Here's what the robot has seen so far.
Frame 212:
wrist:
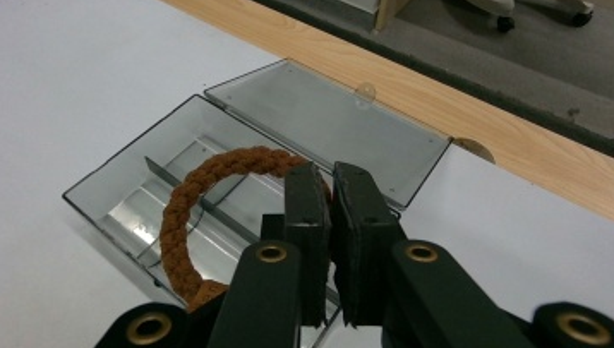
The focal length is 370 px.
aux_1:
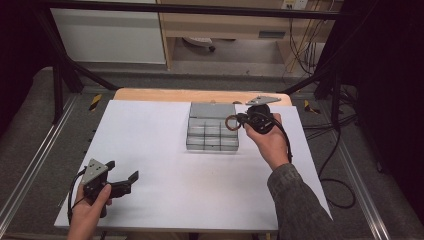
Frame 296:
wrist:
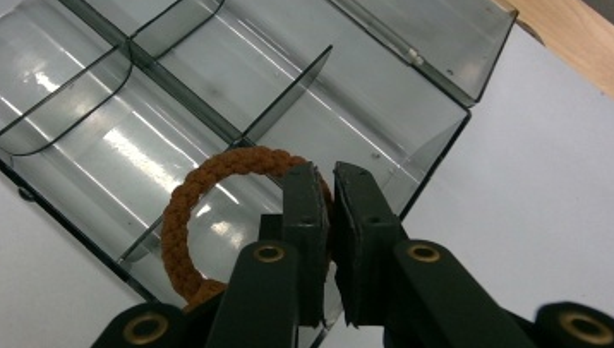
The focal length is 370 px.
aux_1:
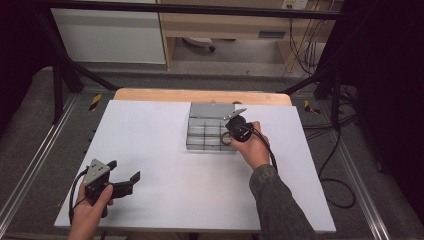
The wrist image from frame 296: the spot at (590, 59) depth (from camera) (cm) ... 27.1
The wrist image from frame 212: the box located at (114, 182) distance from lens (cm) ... 26.2
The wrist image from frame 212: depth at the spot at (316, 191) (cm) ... 8.7
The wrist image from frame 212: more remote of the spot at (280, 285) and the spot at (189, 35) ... spot at (189, 35)
